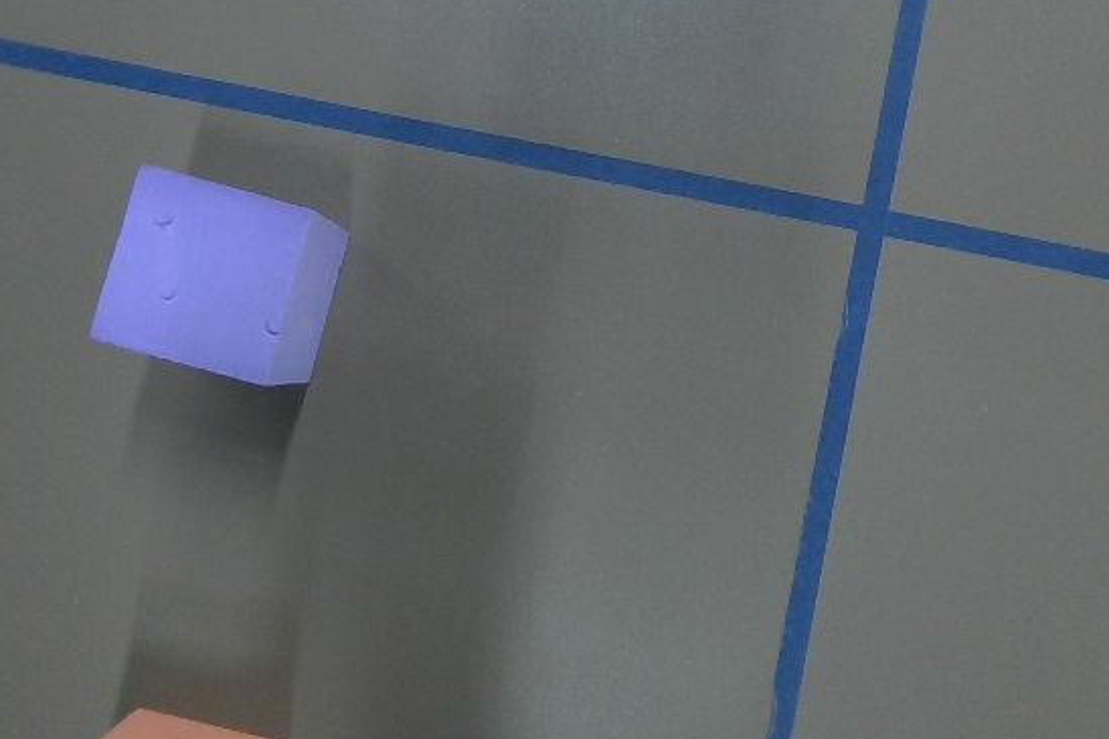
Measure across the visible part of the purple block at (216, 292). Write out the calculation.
Real size ≈ 6.1 cm
Edges: (196, 367), (245, 190)
Size in pixels = √((245 - 196)² + (367 - 190)²) = 184 px
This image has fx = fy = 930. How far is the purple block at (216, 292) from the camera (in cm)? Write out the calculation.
Depth = focal length · real size / size in pixels = 930 · 6.1 / 184 = 30.8 cm
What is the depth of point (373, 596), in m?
0.358
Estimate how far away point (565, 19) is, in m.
0.372
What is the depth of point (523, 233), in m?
0.367
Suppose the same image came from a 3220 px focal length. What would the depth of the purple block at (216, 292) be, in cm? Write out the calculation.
Depth = focal length · real size / size in pixels = 3220 · 6.1 / 184 = 106.8 cm
